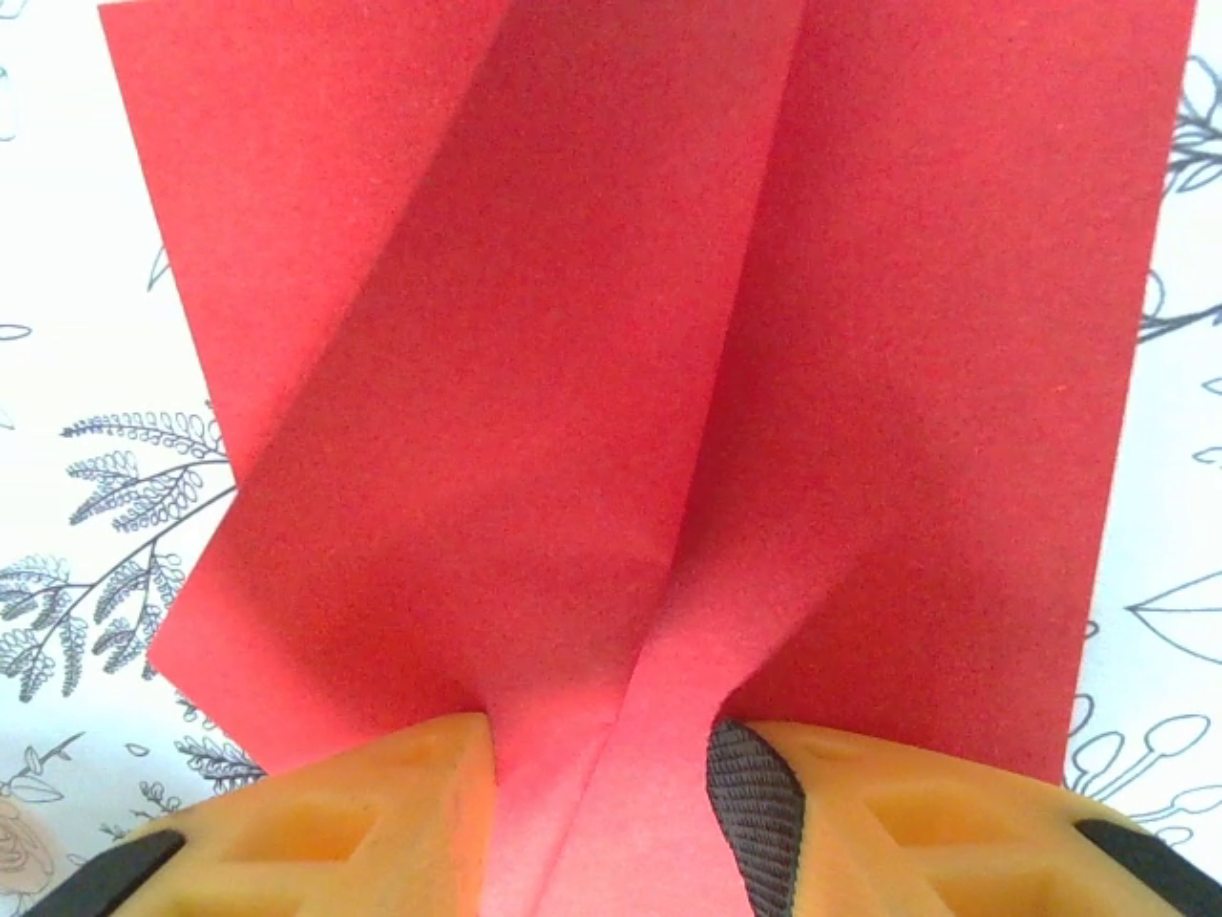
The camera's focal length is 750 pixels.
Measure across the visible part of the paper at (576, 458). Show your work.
Physical size ≈ 9.6 cm
Edges: (231, 458), (1114, 458)
Apparent size = 1114 - 231 = 883 px
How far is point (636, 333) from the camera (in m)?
0.073
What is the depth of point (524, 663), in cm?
8.9
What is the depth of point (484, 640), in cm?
8.9
